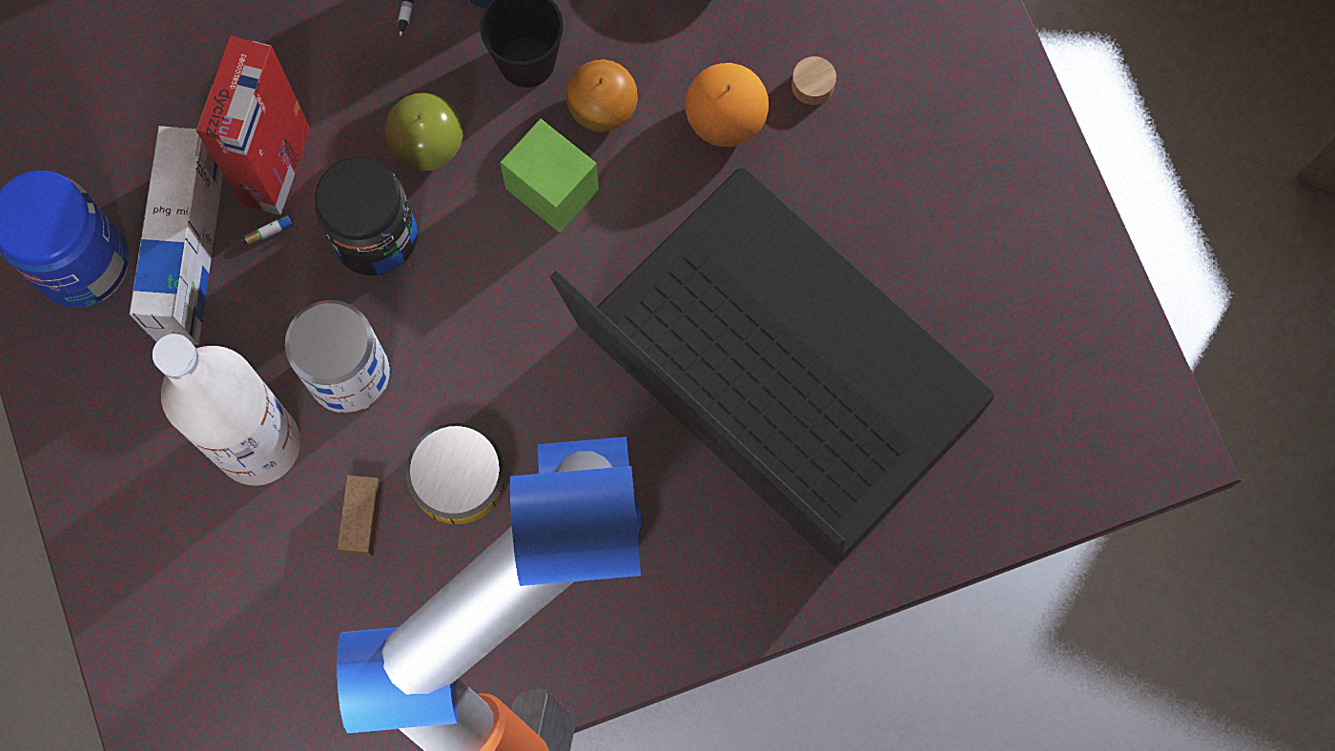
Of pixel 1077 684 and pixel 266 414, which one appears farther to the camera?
pixel 1077 684

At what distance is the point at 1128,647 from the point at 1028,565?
0.16m

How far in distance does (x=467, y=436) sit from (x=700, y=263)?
26.3cm

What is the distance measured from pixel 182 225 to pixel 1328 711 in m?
1.58

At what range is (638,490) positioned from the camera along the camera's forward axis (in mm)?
1662

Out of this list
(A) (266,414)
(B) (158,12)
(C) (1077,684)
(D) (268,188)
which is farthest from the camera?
(C) (1077,684)

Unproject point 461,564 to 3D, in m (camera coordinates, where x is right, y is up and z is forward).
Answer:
(-0.180, -0.165, 1.644)

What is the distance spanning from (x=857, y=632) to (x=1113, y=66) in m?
0.87

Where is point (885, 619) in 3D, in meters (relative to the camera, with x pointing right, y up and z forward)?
(0.281, -0.315, 2.428)

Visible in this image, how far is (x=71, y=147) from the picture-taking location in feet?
5.71

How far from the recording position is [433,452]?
5.360 ft

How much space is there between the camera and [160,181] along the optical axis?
163.9cm

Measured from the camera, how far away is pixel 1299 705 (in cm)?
240.3

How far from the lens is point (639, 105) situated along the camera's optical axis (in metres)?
1.75

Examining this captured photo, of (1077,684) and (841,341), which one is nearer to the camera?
(841,341)

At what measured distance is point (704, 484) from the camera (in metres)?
1.66

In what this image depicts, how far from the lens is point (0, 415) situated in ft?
8.17
